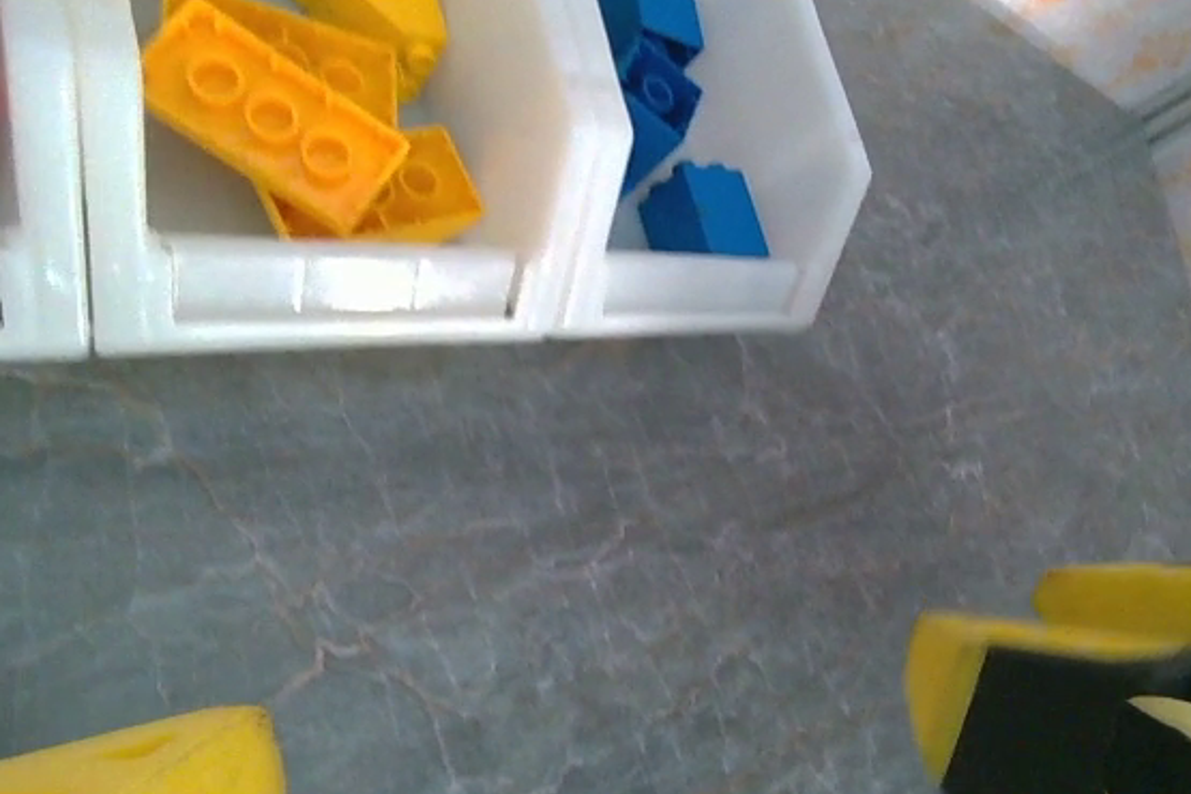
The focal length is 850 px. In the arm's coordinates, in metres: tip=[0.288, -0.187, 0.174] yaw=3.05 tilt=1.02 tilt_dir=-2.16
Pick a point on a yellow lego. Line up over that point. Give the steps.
Yellow lego: at (217, 82)
Going straight down, the gripper lands at: (299, 769)
Gap right in the image ≈ -0.057 m
Gap up in the image ≈ 0.165 m
Image right, in the arm's axes = (cos(yaw), sin(yaw)) = (cos(3.05), sin(3.05)) = (-0.996, 0.091)
Image up, in the arm's axes = (-sin(yaw), cos(yaw)) = (-0.091, -0.996)
Move = gap right · image right + gap up · image up = -0.057 · (-0.996, 0.091) + 0.165 · (-0.091, -0.996) = (0.042, -0.170) m
Goal = tip + move = (0.288, -0.187) + (0.042, -0.170) = (0.330, -0.357) m
Length of the move = √(0.042² + (-0.170)²) = 0.175 m
Already lined up (within 0.02 m)? 0.175 ≥ 0.02, so no
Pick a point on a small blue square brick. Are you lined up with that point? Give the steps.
Small blue square brick: at (698, 211)
Going straight down, the gripper lands at: (299, 769)
Gap right in the image ≈ 0.101 m
Gap up in the image ≈ 0.193 m
Image right, in the arm's axes = (cos(yaw), sin(yaw)) = (cos(3.05), sin(3.05)) = (-0.996, 0.091)
Image up, in the arm's axes = (-sin(yaw), cos(yaw)) = (-0.091, -0.996)
Move = gap right · image right + gap up · image up = 0.101 · (-0.996, 0.091) + 0.193 · (-0.091, -0.996) = (-0.118, -0.183) m
Goal = tip + move = (0.288, -0.187) + (-0.118, -0.183) = (0.170, -0.370) m
Length of the move = √((-0.118)² + (-0.183)²) = 0.218 m
Lined up (within 0.02 m)? 0.218 ≥ 0.02, so no
